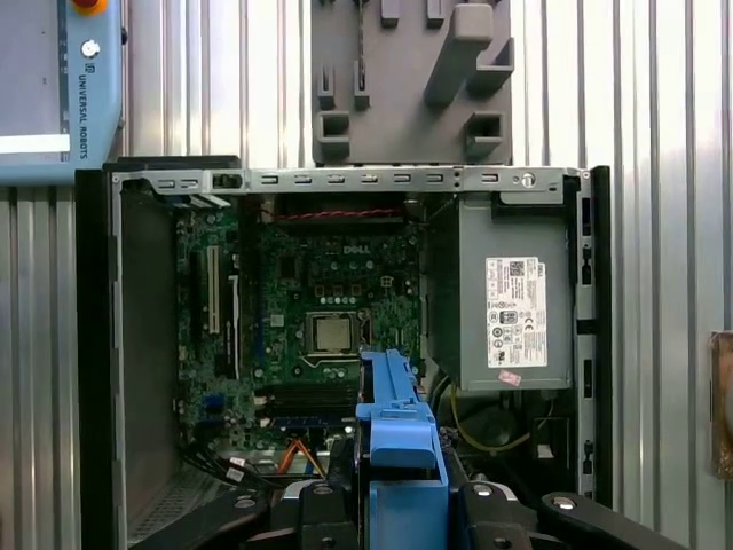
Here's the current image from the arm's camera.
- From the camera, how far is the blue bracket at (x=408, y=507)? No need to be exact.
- 12 centimeters
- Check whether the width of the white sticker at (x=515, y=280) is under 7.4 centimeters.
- yes
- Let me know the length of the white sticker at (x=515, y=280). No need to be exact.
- 8 centimeters
